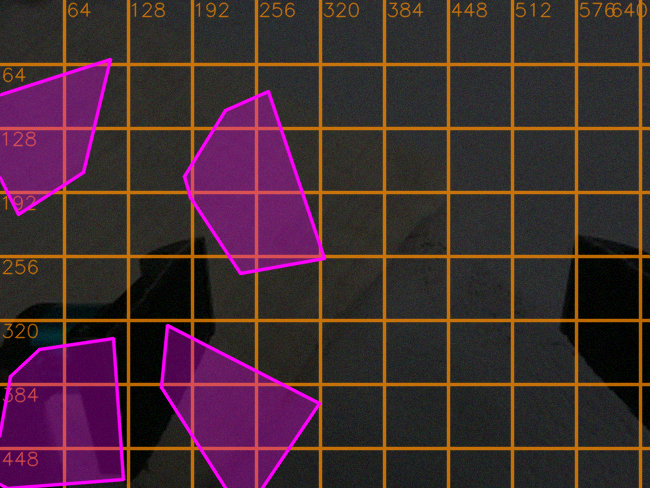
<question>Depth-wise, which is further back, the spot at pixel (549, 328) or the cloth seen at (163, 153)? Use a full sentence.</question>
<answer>For the spot at pixel (549, 328) versus the cloth seen at (163, 153), the deeper object is the cloth seen at (163, 153).</answer>
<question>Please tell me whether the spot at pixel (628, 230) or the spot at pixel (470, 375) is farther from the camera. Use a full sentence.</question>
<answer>Between the spot at pixel (628, 230) and the spot at pixel (470, 375), the more distant from the lens is the spot at pixel (628, 230).</answer>
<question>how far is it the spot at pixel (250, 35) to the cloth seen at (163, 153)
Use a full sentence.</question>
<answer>The real-world distance between the spot at pixel (250, 35) and the cloth seen at (163, 153) is approximately 4.0in.</answer>
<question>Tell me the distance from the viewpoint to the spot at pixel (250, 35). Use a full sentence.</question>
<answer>The z-distance from the camera to the spot at pixel (250, 35) is 9.8in.</answer>
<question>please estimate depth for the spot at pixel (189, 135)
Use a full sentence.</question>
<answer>The spot at pixel (189, 135) appears at a camera distance of 7.9in.</answer>
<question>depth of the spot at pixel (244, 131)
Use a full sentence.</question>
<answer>The spot at pixel (244, 131) appears at a camera distance of 7.9in.</answer>
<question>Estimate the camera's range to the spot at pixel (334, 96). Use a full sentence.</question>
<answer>The spot at pixel (334, 96) sits 8.4in from the camera.</answer>
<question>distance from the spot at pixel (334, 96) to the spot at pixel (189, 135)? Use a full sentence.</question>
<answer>As the crow flies, the spot at pixel (334, 96) to the spot at pixel (189, 135) is 2.7in.</answer>
